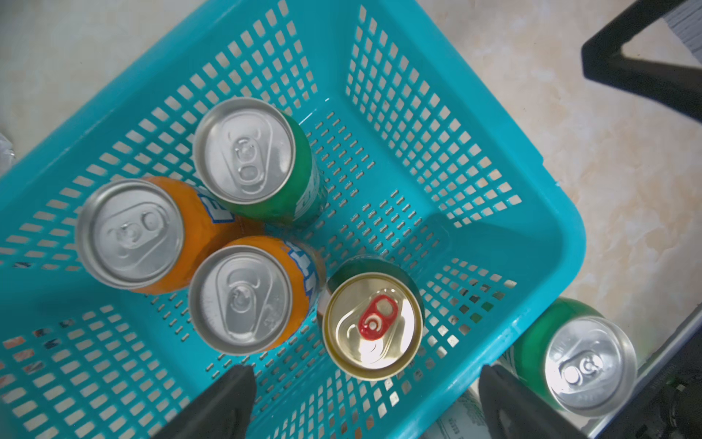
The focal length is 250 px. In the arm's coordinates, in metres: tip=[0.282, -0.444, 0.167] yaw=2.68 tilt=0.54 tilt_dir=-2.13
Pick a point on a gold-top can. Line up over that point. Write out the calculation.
Gold-top can: at (373, 324)
Spot straight below the gripper: (356, 339)
Error right in the picture ≈ 0.010 m
Error up in the picture ≈ 0.007 m
Picture right, in the arm's axes = (cos(yaw), sin(yaw)) = (cos(2.68), sin(2.68)) = (-0.895, 0.445)
Picture up, in the arm's axes = (-sin(yaw), cos(yaw)) = (-0.445, -0.895)
Move = error right × picture right + error up × picture up = 0.010 × (-0.895, 0.445) + 0.007 × (-0.445, -0.895) = (-0.012, -0.002) m
New position = tip + move = (0.282, -0.444) + (-0.012, -0.002) = (0.270, -0.446) m
Distance to move = √((-0.012)² + (-0.002)²) = 0.012 m
Lined up to begin with (within 0.02 m)? 0.012 < 0.02, so yes
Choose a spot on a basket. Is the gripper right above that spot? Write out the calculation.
Basket: at (551, 227)
Spot straight below the gripper: (356, 339)
Error right in the picture ≈ 0.120 m
Error up in the picture ≈ 0.056 m
Picture right, in the arm's axes = (cos(yaw), sin(yaw)) = (cos(2.68), sin(2.68)) = (-0.895, 0.445)
Picture up, in the arm's axes = (-sin(yaw), cos(yaw)) = (-0.445, -0.895)
Move = error right × picture right + error up × picture up = 0.120 × (-0.895, 0.445) + 0.056 × (-0.445, -0.895) = (-0.132, 0.003) m
New position = tip + move = (0.282, -0.444) + (-0.132, 0.003) = (0.150, -0.441) m
Distance to move = √((-0.132)² + 0.003²) = 0.132 m
Lined up (within 0.02 m)? 0.132 ≥ 0.02, so no
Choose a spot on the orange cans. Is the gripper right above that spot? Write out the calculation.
Orange cans: at (242, 300)
Spot straight below the gripper: (356, 339)
Error right in the picture ≈ -0.059 m
Error up in the picture ≈ 0.019 m
Picture right, in the arm's axes = (cos(yaw), sin(yaw)) = (cos(2.68), sin(2.68)) = (-0.895, 0.445)
Picture up, in the arm's axes = (-sin(yaw), cos(yaw)) = (-0.445, -0.895)
Move = error right × picture right + error up × picture up = -0.059 × (-0.895, 0.445) + 0.019 × (-0.445, -0.895) = (0.044, -0.043) m
New position = tip + move = (0.282, -0.444) + (0.044, -0.043) = (0.326, -0.487) m
Distance to move = √(0.044² + (-0.043)²) = 0.062 m
Lined up (within 0.02 m)? 0.062 ≥ 0.02, so no
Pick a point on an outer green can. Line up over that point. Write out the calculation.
Outer green can: at (589, 366)
Spot straight below the gripper: (356, 339)
Error right in the picture ≈ 0.132 m
Error up in the picture ≈ -0.019 m
Picture right, in the arm's axes = (cos(yaw), sin(yaw)) = (cos(2.68), sin(2.68)) = (-0.895, 0.445)
Picture up, in the arm's axes = (-sin(yaw), cos(yaw)) = (-0.445, -0.895)
Move = error right × picture right + error up × picture up = 0.132 × (-0.895, 0.445) + (-0.019) × (-0.445, -0.895) = (-0.110, 0.076) m
New position = tip + move = (0.282, -0.444) + (-0.110, 0.076) = (0.172, -0.368) m
Distance to move = √((-0.110)² + 0.076²) = 0.134 m
Lined up to begin with (within 0.02 m)? 0.134 ≥ 0.02, so no
